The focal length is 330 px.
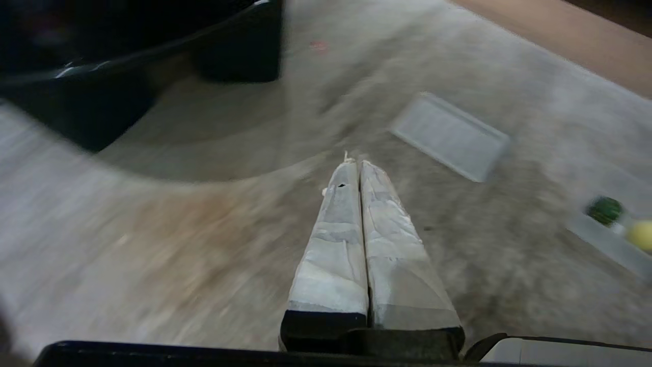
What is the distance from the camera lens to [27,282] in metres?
0.692

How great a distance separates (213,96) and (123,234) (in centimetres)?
44.0

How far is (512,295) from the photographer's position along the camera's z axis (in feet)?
2.259

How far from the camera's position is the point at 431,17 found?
1.132 metres

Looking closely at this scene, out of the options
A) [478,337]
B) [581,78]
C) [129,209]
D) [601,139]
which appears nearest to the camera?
[478,337]

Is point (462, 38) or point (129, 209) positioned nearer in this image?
point (129, 209)

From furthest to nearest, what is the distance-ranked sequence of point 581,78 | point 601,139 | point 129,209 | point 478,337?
point 581,78
point 601,139
point 129,209
point 478,337

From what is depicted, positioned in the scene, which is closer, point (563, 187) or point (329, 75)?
point (563, 187)

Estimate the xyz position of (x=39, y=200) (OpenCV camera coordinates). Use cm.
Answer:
(-67.6, 2.4, 78.0)

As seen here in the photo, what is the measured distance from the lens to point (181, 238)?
0.736m

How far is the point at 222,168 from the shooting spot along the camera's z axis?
32.45 inches

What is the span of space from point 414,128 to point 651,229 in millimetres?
554

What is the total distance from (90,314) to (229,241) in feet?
0.987

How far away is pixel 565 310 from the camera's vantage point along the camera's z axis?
676mm

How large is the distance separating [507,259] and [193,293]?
67.6 centimetres

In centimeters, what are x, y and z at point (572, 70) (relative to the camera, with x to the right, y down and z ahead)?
(77.7, -37.7, 102.5)

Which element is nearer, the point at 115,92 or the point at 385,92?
the point at 115,92

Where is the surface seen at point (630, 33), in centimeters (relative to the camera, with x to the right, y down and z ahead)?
(105.3, -54.0, 113.1)

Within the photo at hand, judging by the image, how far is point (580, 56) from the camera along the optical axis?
1064mm

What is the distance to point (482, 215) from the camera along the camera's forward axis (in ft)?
2.543

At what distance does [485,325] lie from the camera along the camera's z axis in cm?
66.0

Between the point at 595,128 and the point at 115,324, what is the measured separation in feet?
4.177

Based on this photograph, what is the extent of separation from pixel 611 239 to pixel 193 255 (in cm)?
94.6
